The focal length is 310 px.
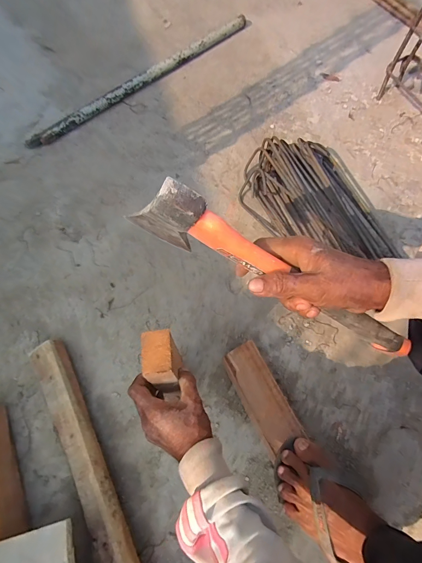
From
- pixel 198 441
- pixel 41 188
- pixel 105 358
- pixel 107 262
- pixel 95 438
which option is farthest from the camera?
pixel 41 188

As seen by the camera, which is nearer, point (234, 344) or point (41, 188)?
point (234, 344)

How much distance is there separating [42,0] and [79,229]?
94.0cm

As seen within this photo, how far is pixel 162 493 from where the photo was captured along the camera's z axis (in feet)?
1.813

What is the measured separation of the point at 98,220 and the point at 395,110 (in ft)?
2.788

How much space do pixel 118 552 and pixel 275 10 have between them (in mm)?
1480

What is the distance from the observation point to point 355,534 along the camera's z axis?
426mm

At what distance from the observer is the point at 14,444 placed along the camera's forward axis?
579 millimetres

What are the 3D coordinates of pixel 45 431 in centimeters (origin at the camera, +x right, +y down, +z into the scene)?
(-31.7, 28.6, 59.0)

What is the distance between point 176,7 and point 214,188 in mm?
731

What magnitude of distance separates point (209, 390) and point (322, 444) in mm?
232

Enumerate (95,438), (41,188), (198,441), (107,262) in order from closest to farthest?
1. (198,441)
2. (95,438)
3. (107,262)
4. (41,188)

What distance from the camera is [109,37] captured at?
996 mm

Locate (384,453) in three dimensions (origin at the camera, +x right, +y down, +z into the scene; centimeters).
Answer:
(32.2, 32.1, 57.5)

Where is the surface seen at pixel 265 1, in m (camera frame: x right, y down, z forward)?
(0.188, -0.956, 1.057)

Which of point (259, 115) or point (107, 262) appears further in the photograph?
point (259, 115)

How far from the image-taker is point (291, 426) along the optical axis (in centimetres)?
54.2

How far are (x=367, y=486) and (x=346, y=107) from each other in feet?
3.007

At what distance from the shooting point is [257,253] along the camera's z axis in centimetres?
30.6

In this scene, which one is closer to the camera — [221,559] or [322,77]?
[221,559]

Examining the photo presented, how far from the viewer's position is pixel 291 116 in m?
0.862

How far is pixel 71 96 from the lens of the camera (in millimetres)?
912

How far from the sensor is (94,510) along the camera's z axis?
49.5 centimetres
